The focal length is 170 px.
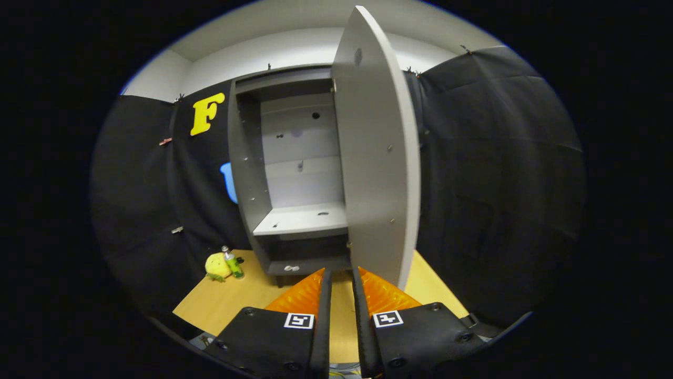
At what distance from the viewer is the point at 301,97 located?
632 mm

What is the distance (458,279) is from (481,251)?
32.3 centimetres

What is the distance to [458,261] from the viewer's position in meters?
0.861

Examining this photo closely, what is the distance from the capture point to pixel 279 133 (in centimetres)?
66.8

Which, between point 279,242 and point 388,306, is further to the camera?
point 279,242

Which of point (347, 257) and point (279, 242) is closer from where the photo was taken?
point (347, 257)

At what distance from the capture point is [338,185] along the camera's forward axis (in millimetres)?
744

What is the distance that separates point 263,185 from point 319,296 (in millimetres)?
660

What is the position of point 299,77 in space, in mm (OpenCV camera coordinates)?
(-137, -452, 428)

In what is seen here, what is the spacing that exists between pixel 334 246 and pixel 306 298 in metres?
0.649

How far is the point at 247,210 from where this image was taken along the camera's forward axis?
0.506 meters

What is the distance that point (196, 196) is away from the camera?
2.519ft

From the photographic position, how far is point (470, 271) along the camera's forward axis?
73.9 cm

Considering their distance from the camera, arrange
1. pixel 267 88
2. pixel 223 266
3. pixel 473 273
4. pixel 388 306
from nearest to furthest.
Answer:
1. pixel 388 306
2. pixel 267 88
3. pixel 223 266
4. pixel 473 273

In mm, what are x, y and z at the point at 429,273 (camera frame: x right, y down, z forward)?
(376, 376, 596)

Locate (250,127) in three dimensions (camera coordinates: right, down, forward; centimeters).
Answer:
(-34.7, -30.5, 54.8)

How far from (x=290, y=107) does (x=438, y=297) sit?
3.487 ft

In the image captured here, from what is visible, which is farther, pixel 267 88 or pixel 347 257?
pixel 347 257

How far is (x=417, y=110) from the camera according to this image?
0.913m

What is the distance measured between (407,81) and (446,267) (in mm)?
1505

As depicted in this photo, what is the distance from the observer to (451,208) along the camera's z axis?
3.075 ft

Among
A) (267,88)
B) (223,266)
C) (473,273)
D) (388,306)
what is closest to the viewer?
(388,306)
